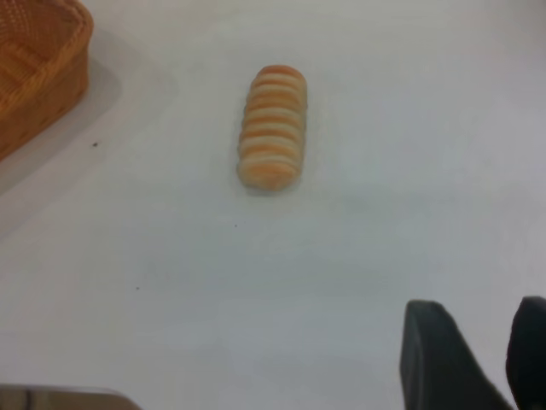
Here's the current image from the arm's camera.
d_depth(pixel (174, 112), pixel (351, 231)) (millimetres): 79
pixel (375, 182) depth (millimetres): 506
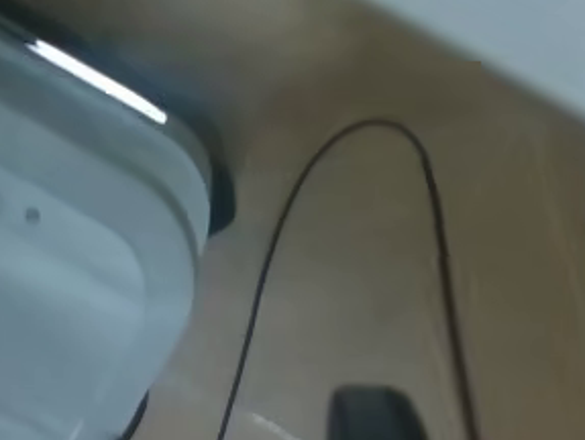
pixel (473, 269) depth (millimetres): 527
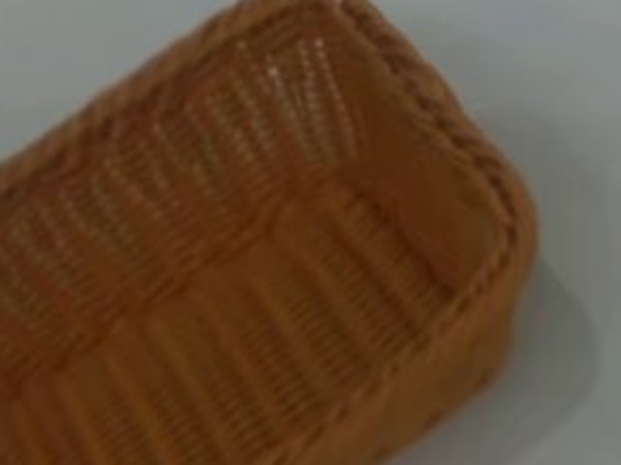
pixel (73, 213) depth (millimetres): 526
